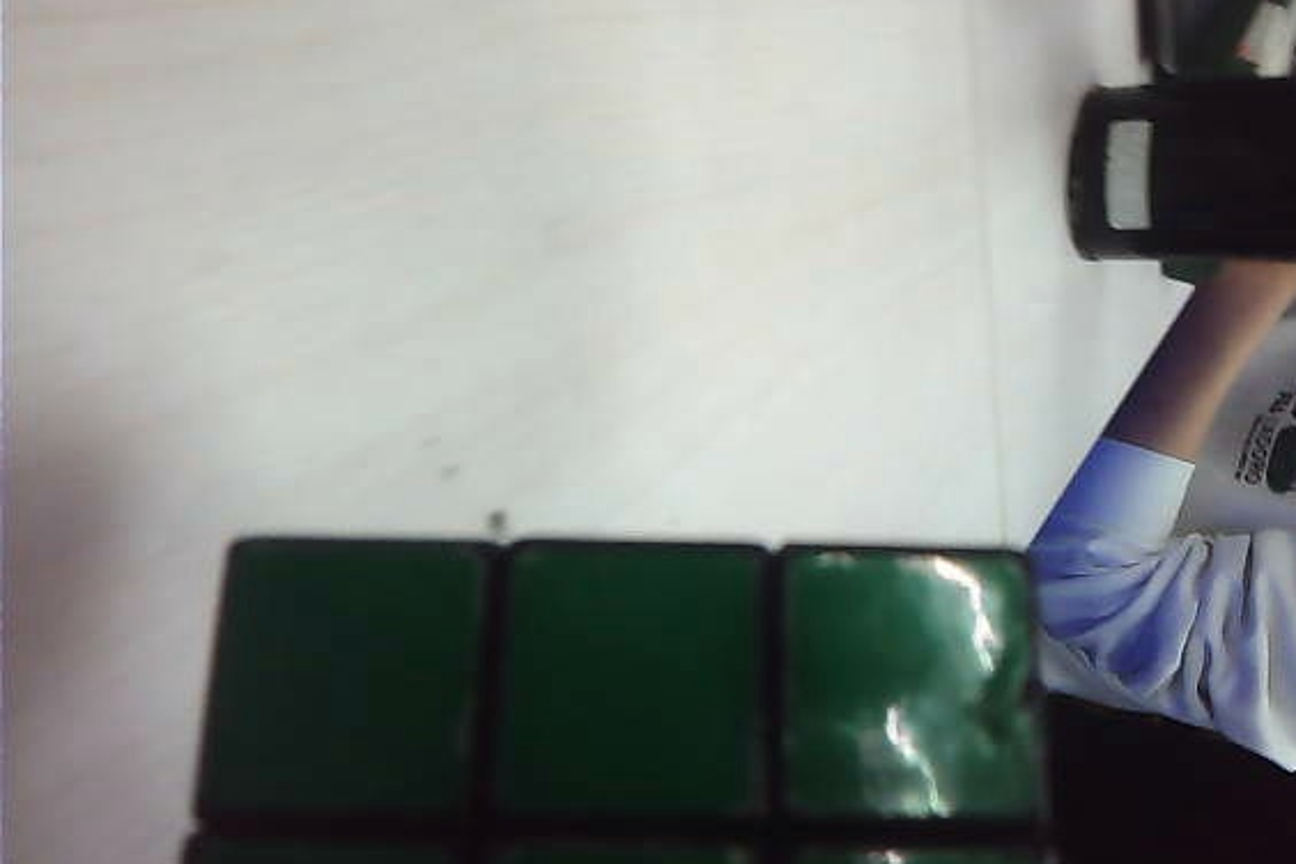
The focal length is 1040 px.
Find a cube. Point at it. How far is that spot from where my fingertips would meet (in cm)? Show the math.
Where the fingertips would meet: at (652, 779), depth ≈ 9.5 cm
Cube: at (911, 715), depth ≈ 7.6 cm
Ahead = object depth - fingertip depth = 7.6 - 9.5 = -1.9 cm
Right of the fingertips ≈ 2.1 cm
Down from the fingertips ≈ -1.2 cm
Straight-line distance = √(ahead² + right² + down²) = √((-1.9)² + 2.1² + (-1.2)²) = 3.1 cm
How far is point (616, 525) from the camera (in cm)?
20.4
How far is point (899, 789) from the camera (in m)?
0.074
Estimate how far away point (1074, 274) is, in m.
0.448
